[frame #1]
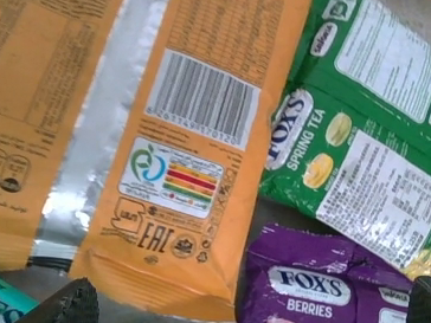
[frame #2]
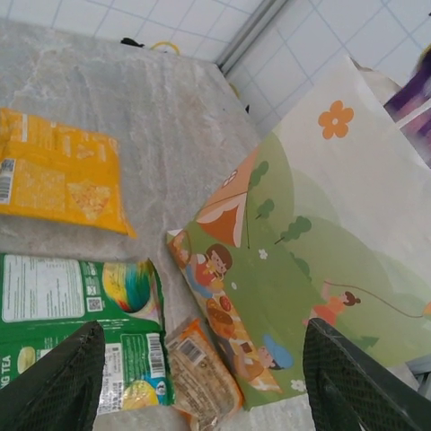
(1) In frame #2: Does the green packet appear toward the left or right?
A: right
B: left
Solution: B
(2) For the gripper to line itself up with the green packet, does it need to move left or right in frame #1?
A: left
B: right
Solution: B
